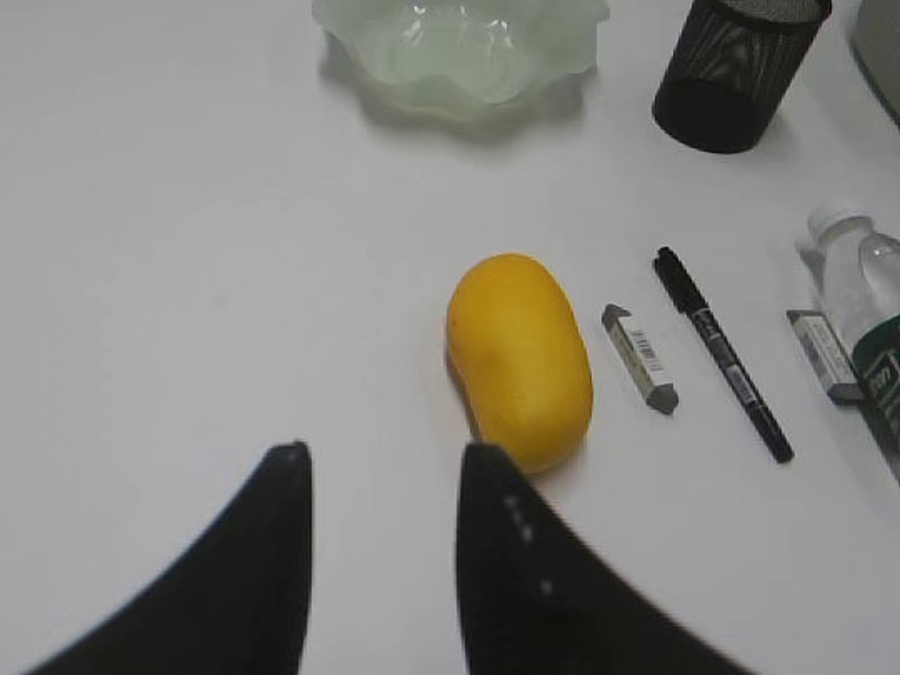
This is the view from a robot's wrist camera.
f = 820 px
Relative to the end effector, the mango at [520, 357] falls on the right.
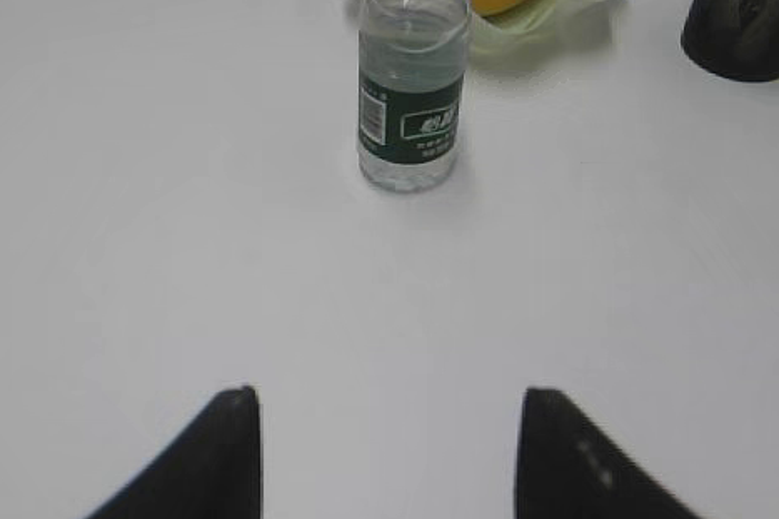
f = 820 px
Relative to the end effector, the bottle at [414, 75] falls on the right.
